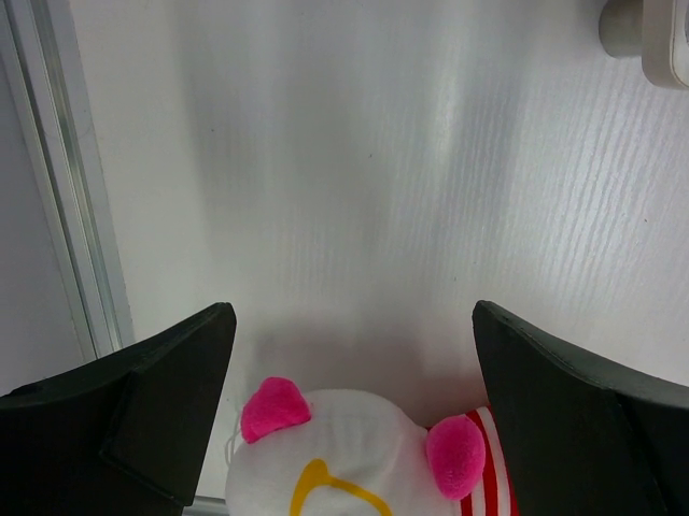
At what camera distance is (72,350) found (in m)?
0.292

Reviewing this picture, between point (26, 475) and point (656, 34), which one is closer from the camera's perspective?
point (26, 475)

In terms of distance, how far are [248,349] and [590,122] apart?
21.1 cm

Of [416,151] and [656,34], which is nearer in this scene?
[656,34]

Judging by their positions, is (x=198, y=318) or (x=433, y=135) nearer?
(x=198, y=318)

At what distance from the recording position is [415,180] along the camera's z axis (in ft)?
0.644

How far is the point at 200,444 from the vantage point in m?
0.118

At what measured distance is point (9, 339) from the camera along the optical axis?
25.2 cm

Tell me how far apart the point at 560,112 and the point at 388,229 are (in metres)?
0.091

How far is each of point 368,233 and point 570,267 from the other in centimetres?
10.1

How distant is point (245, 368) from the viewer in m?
0.255

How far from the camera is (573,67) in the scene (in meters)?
0.170

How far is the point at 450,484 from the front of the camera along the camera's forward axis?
17.4 cm

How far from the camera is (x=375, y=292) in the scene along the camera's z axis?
0.224 m

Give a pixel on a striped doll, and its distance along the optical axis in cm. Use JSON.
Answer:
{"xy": [324, 453], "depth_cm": 18.6}

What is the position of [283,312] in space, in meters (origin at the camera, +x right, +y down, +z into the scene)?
(-0.037, 0.030, 0.235)

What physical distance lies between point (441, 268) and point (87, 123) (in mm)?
190

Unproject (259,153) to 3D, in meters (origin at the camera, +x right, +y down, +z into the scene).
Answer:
(-0.043, -0.050, 0.198)
